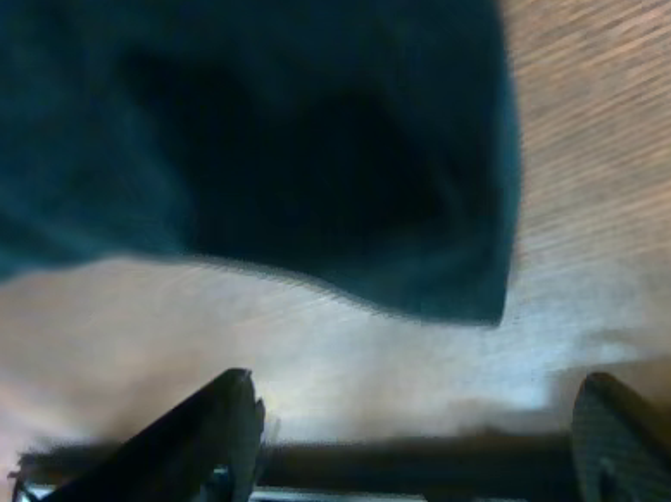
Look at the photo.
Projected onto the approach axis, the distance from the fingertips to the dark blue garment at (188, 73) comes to 0.04 m.
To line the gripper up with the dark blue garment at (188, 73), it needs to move 0.05 m to the left.
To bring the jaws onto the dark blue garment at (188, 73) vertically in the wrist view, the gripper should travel 0.05 m up.
